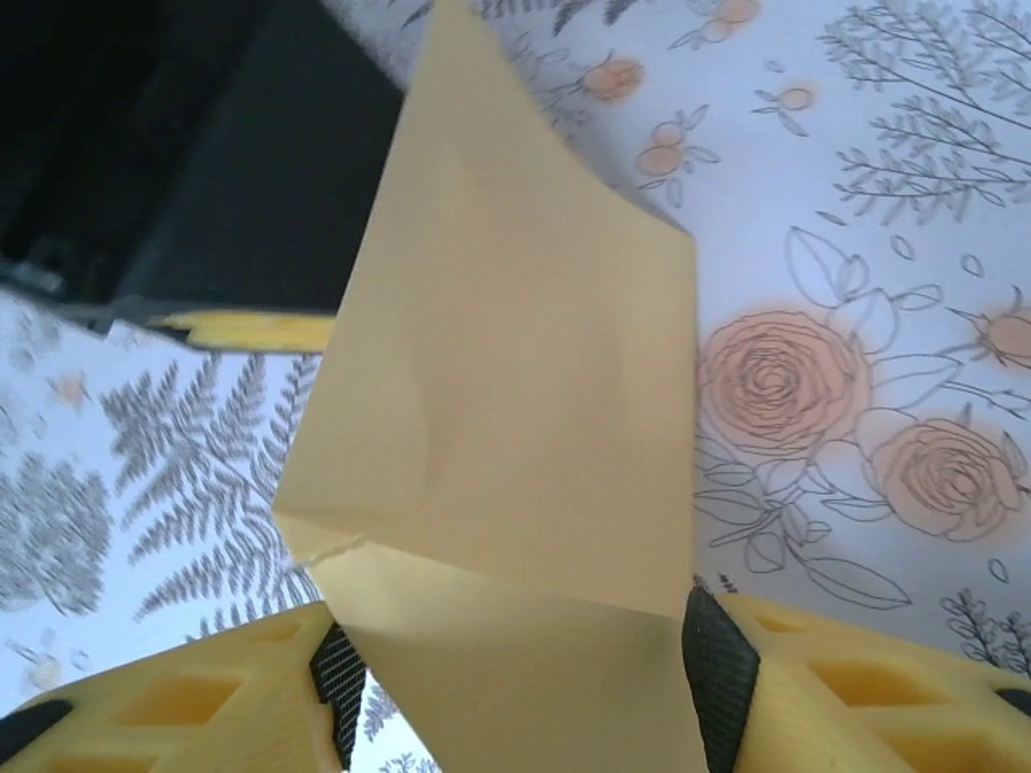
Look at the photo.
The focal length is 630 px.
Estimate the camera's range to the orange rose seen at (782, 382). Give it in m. roughly 0.155 m
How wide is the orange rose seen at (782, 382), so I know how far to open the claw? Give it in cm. roughly 4.0 cm
